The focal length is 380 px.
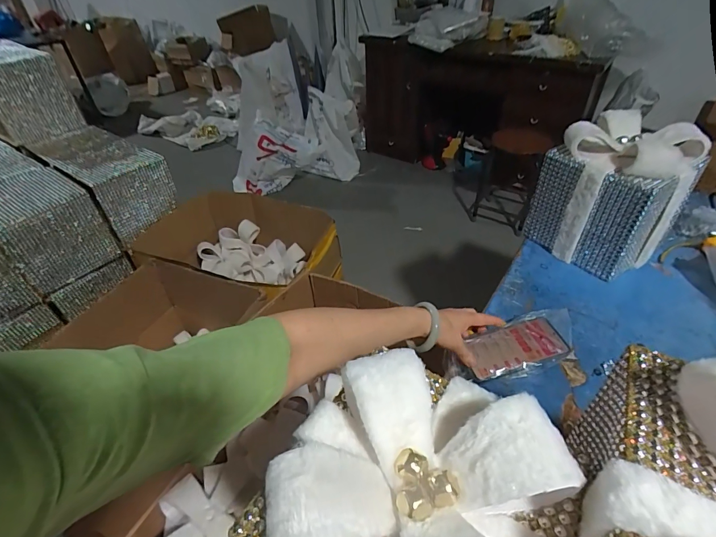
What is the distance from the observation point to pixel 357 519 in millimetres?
234

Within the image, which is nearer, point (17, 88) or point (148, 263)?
point (148, 263)

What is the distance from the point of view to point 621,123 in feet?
2.736

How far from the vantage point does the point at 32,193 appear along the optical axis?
4.448 feet

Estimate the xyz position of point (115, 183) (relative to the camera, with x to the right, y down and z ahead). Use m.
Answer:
(-0.866, -0.304, 1.363)

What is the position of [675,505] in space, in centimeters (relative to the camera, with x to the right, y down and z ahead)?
(18.6, 13.9, 21.5)

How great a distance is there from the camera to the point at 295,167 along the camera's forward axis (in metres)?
2.452

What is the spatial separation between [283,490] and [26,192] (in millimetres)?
1643

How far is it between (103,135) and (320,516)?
6.519ft

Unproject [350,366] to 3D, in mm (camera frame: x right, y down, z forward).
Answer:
(-6, 81, 308)

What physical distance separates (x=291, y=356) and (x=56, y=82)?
6.830ft

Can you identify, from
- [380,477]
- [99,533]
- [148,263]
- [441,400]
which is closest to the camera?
[380,477]

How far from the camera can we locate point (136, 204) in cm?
141.3

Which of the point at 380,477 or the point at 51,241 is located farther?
the point at 51,241

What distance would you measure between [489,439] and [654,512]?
9.4cm

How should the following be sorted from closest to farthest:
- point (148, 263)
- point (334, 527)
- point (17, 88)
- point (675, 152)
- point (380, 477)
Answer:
1. point (334, 527)
2. point (380, 477)
3. point (675, 152)
4. point (148, 263)
5. point (17, 88)

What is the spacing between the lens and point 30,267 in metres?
1.243

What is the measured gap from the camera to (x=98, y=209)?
1382 millimetres

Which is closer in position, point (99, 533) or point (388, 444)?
point (388, 444)

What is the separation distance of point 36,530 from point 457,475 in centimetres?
24.6

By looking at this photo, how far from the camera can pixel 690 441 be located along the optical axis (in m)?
0.252

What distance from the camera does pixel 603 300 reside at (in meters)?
0.743

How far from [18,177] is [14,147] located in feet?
1.058
